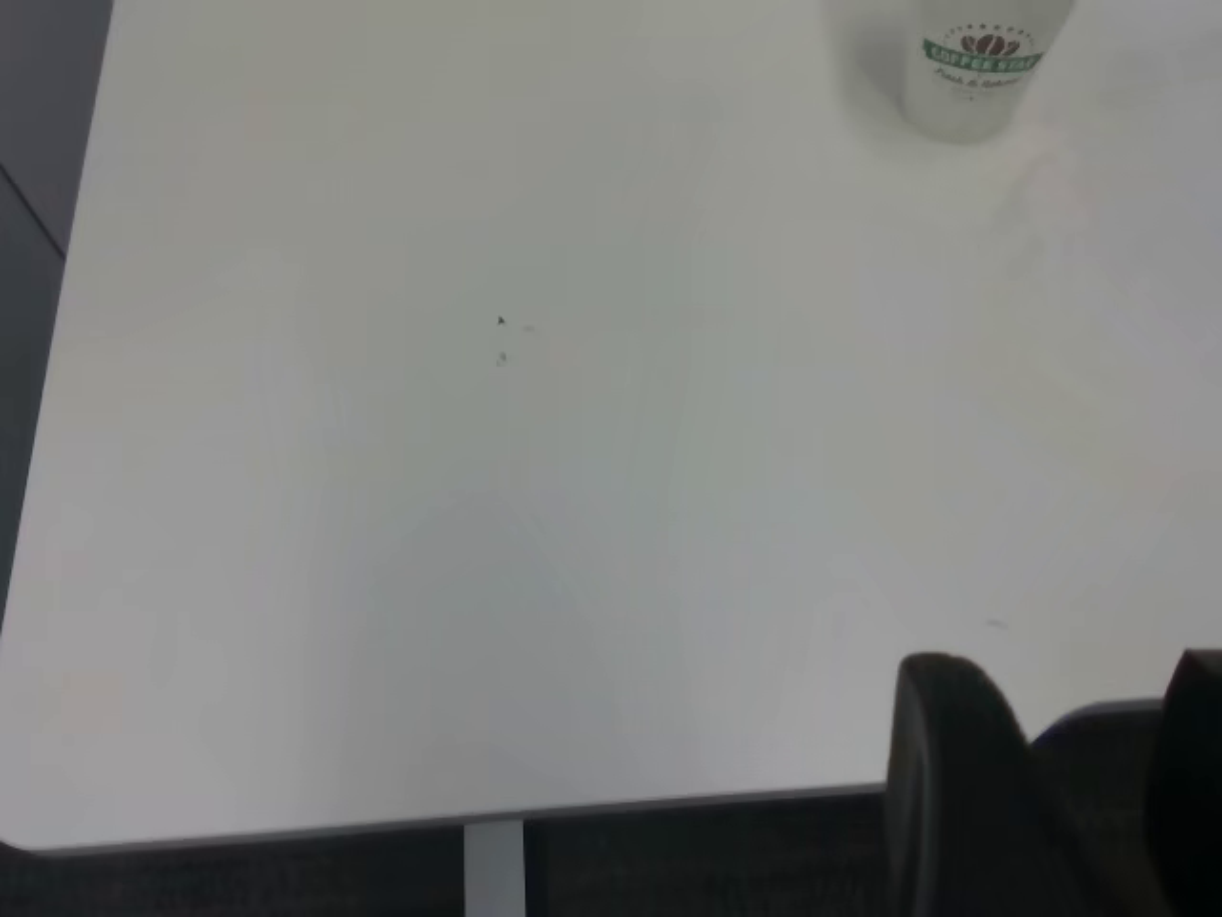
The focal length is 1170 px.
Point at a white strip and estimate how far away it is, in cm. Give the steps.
Position in the image: (493, 860)
Edges: (464, 869), (524, 869)
Size in the image = 524 − 464 = 60 px
True size ≈ 6.1 cm
Depth = focal length × true size ÷ size in the image = 1170 × 6.1 ÷ 60 = 119.0 cm
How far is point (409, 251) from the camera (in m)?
0.586
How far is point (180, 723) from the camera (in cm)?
47.7
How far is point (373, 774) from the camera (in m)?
0.466
